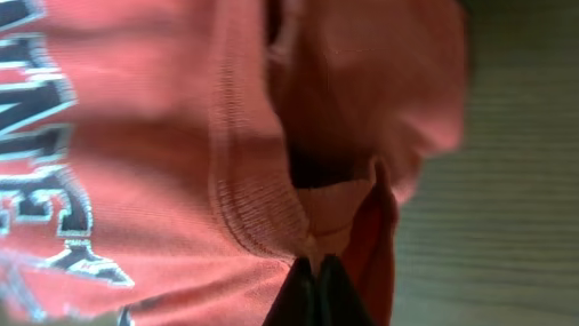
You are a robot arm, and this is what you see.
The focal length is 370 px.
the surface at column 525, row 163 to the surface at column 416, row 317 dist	10.2 cm
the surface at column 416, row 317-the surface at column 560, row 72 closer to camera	the surface at column 560, row 72
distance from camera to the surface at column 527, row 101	15.1 cm
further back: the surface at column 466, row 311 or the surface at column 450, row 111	the surface at column 466, row 311
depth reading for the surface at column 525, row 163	16.1 cm
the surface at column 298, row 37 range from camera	14.0 cm
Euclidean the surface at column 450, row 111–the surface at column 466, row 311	11.3 cm
